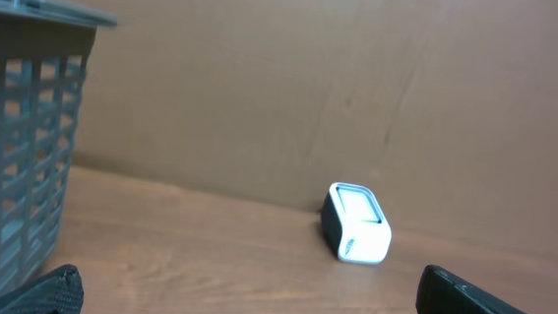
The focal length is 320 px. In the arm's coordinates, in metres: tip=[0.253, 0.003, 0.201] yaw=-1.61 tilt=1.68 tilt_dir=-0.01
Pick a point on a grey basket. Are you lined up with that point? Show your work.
Grey basket: pixel (10, 40)
Where the gripper would land, going straight down: below the picture
Offset right in the picture ≈ -0.140 m
Offset up in the picture ≈ 0.107 m
Picture right, in the arm's axes = (cos(yaw), sin(yaw)) = (cos(-1.61), sin(-1.61)) = (-0.039, -0.999)
Picture up, in the arm's axes = (-sin(yaw), cos(yaw)) = (0.999, -0.039)
Move = offset right * picture right + offset up * picture up = -0.140 * (-0.039, -0.999) + 0.107 * (0.999, -0.039) = (0.112, 0.136) m
Target = tip + move = (0.253, 0.003) + (0.112, 0.136) = (0.365, 0.139) m
Length of the move = sqrt(0.112^2 + 0.136^2) = 0.176 m
Lined up (within 0.02 m)? 0.176 >= 0.02, so no
